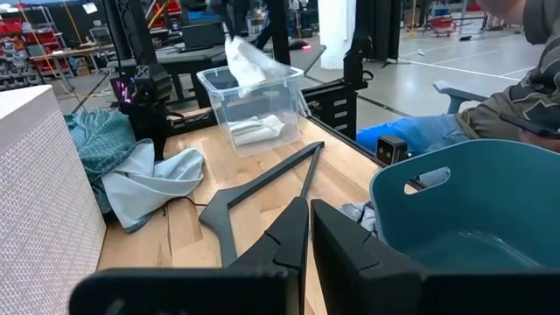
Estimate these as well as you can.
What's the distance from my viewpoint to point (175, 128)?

76.6 centimetres.

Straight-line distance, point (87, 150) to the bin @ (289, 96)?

36.6 centimetres.

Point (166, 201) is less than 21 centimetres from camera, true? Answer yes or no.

No.

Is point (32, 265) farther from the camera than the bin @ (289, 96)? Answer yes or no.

No.

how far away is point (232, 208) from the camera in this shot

45.8 centimetres.

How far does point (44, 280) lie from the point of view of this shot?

24.0 centimetres.

